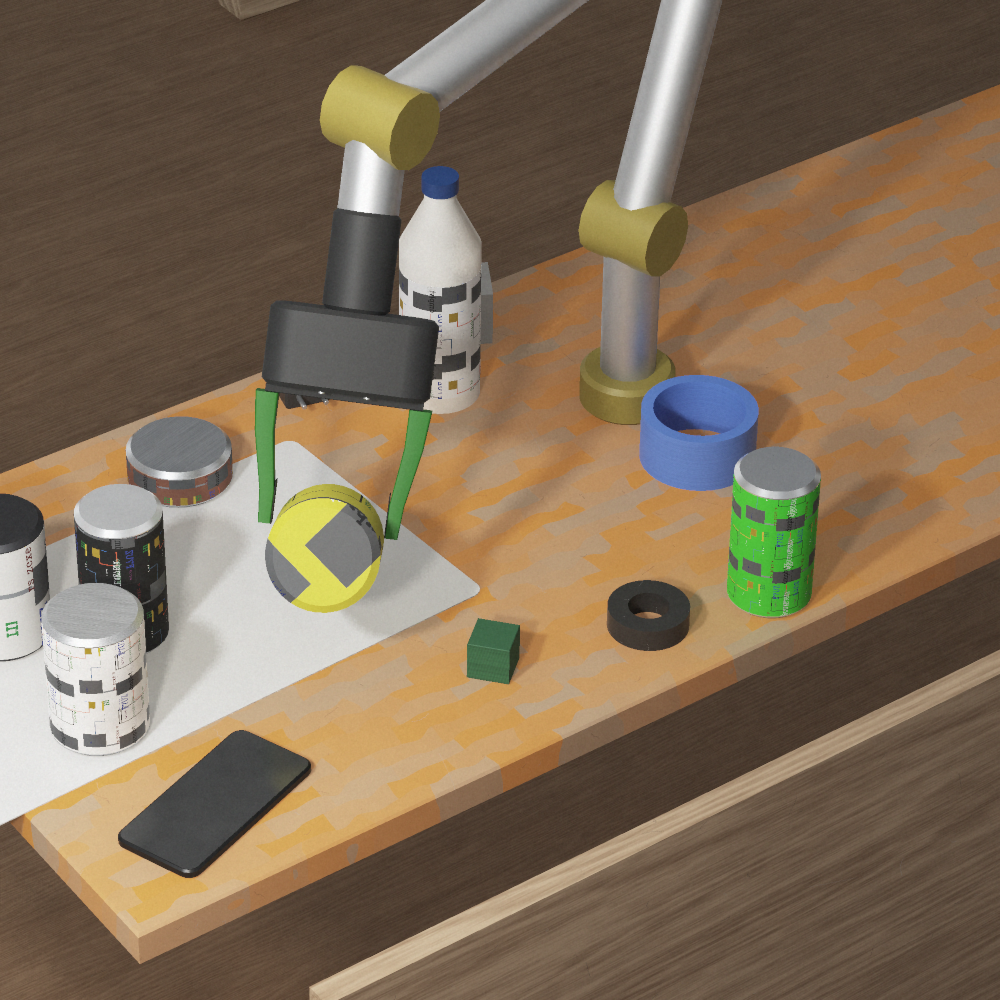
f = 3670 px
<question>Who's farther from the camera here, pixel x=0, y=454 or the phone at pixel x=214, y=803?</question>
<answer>Pixel x=0, y=454.</answer>
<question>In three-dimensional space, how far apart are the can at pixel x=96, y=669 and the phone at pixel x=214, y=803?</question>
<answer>Around 0.13 meters.</answer>
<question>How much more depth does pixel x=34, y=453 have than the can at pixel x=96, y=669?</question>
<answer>Around 1.82 meters.</answer>
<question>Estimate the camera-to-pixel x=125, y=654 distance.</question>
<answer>Around 2.64 meters.</answer>
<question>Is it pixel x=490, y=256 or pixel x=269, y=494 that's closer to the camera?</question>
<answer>Pixel x=269, y=494.</answer>
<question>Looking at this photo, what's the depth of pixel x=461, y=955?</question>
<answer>Around 2.35 meters.</answer>
